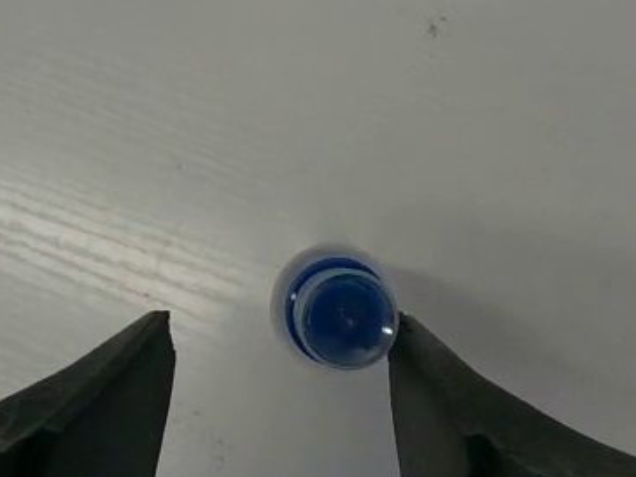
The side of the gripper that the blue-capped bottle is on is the right.
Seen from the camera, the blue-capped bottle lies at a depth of 140mm.
